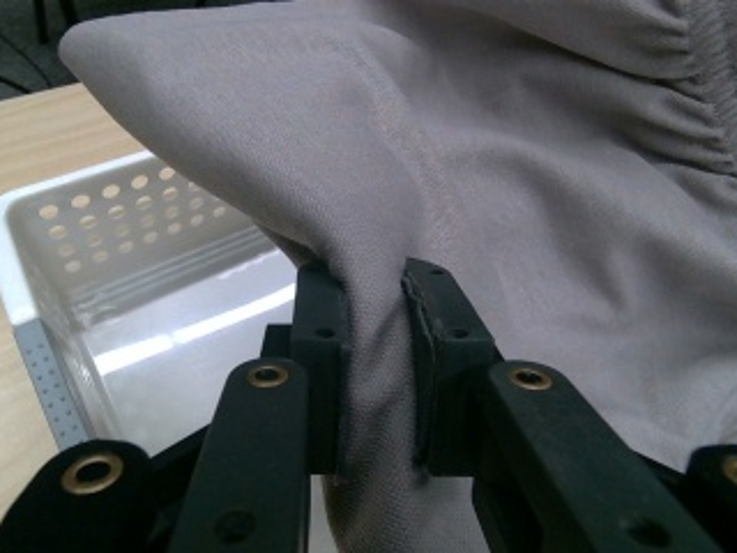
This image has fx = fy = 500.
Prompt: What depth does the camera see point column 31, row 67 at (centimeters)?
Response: 117.9 cm

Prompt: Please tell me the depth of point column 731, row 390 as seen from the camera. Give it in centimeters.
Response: 17.9 cm

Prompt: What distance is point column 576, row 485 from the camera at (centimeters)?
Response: 5.5 cm

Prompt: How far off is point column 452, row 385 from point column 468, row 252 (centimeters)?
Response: 6.1 cm

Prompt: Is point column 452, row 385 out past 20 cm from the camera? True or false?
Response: false

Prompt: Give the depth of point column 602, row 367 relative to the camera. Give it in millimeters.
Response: 163 mm

